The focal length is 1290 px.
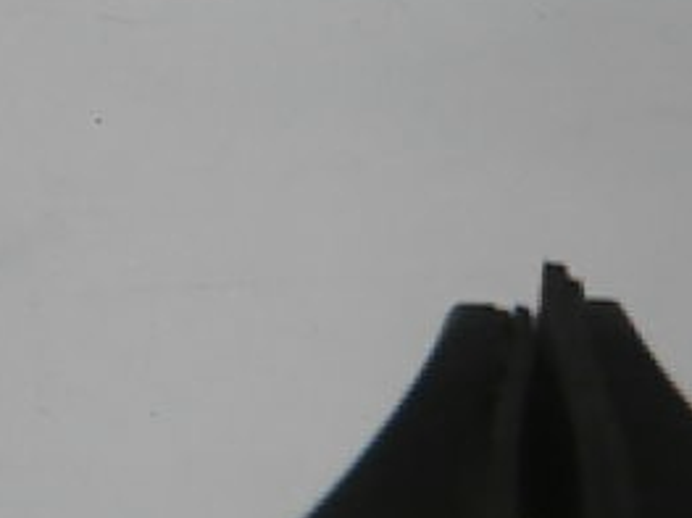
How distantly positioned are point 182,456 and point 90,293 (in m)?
0.050

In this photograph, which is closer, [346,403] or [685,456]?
[685,456]

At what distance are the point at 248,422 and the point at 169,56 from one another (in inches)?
4.39

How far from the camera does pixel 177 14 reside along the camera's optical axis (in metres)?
0.383

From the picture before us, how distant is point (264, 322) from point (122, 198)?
53 mm

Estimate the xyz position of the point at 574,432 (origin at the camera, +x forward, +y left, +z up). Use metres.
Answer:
(0.095, -0.017, -0.013)

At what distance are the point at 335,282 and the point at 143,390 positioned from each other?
0.175 feet

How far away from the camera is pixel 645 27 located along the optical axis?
378 millimetres

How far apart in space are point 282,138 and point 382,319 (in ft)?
0.201

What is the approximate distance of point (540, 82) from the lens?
0.370m

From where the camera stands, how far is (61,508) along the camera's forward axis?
0.322 meters

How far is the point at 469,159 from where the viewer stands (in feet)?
1.179

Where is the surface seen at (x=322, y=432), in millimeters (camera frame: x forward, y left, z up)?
(327, 5, -42)

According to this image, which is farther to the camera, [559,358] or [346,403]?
[346,403]

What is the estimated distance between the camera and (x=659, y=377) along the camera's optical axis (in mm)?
105

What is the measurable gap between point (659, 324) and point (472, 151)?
0.233 feet

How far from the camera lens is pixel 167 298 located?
0.344m

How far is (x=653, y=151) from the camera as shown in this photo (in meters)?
0.358

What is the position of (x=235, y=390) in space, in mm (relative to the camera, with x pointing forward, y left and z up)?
(333, 26, -32)

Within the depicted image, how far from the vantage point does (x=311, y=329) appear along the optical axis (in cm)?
33.9
